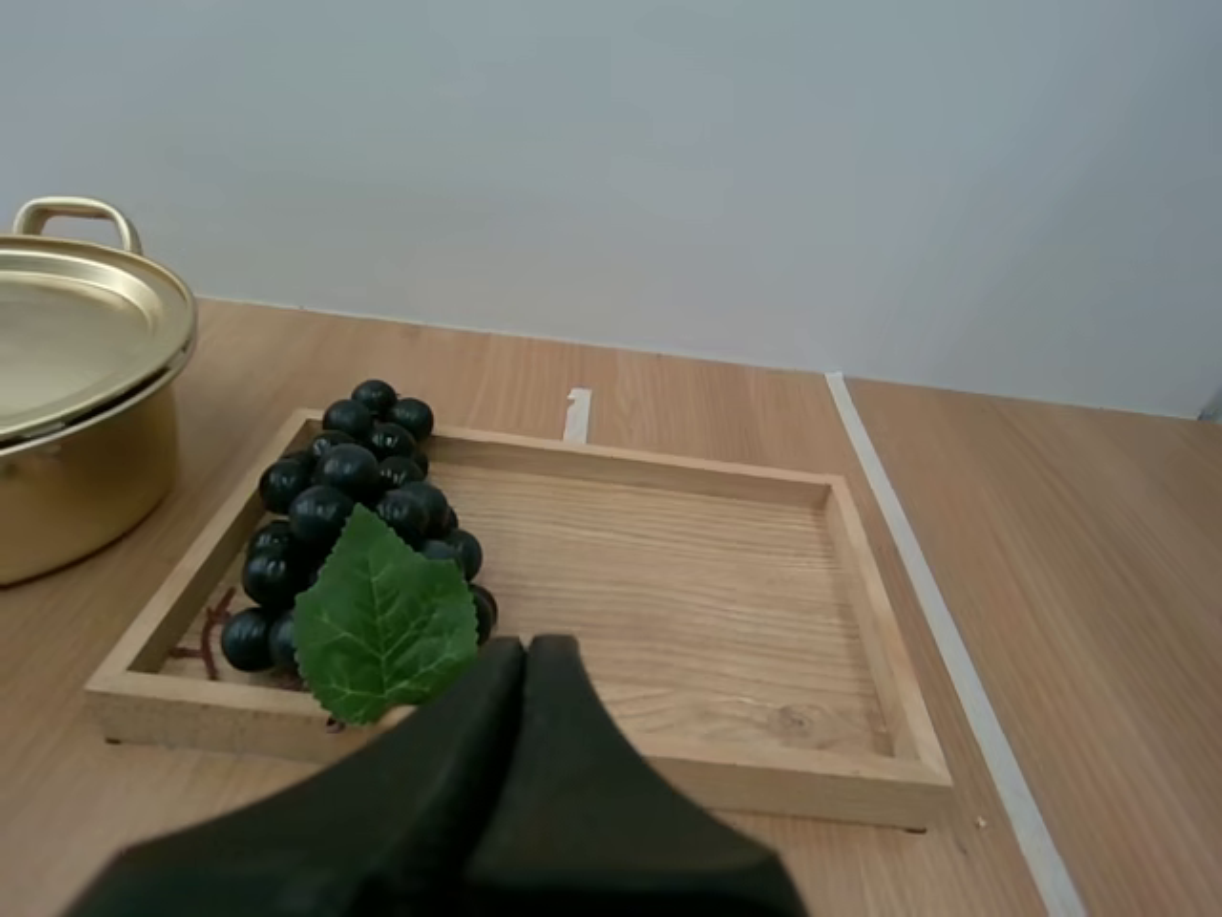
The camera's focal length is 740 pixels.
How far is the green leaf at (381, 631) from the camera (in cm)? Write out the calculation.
Actual span ≈ 5.1 cm
Endpoints: (329, 712), (429, 559)
Span in pixels = √((429 − 329)² + (712 − 559)²) = 183 px
Distance from the camera = focal length × actual span ÷ span in pixels = 740 × 5.1 ÷ 183 = 20.6 cm
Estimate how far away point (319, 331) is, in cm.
45.8
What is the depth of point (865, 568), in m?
0.301
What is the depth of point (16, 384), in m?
0.250
